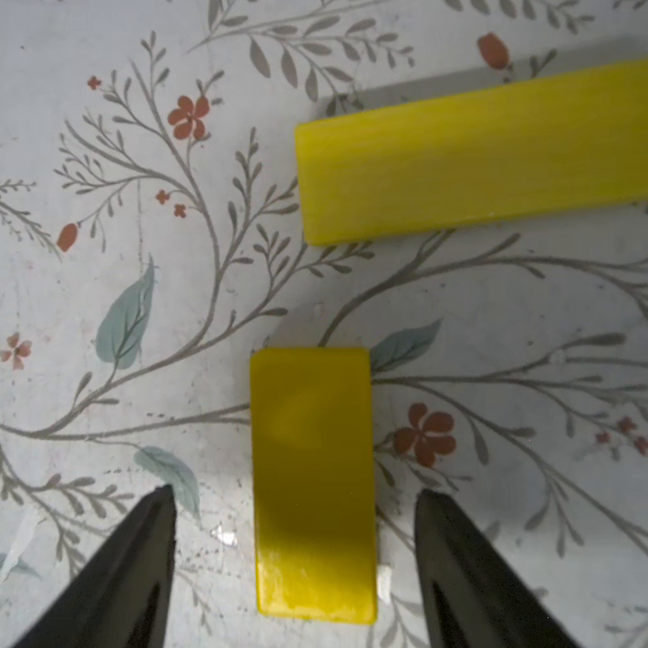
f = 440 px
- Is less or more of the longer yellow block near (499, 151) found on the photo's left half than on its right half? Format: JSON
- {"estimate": "less"}
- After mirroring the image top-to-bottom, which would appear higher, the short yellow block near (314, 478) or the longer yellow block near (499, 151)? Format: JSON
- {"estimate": "the short yellow block"}
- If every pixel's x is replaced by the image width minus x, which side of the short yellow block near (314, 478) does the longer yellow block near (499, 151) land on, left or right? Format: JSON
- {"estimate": "left"}
